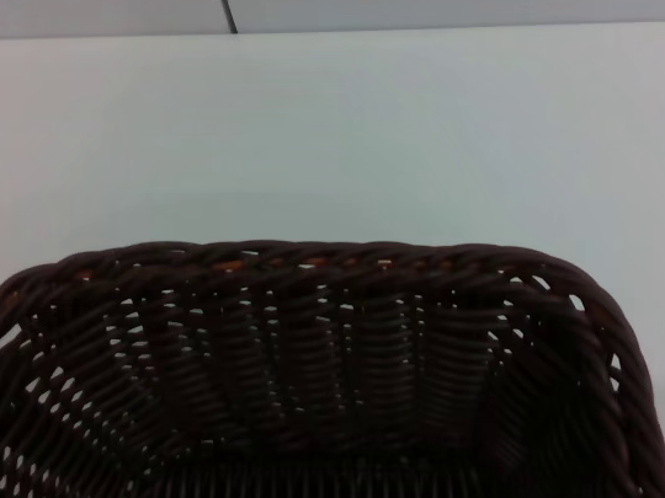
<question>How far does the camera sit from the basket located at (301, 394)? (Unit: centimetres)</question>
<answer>about 27.2 cm</answer>
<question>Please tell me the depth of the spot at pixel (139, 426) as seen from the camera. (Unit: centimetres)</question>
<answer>about 28.8 cm</answer>
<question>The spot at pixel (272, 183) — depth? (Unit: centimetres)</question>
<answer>about 38.5 cm</answer>
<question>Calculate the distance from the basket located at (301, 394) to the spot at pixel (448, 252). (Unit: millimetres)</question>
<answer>about 87 mm</answer>
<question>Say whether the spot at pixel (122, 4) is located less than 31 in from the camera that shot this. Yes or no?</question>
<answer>yes</answer>
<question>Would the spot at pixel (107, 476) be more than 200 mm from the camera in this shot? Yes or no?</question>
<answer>yes</answer>
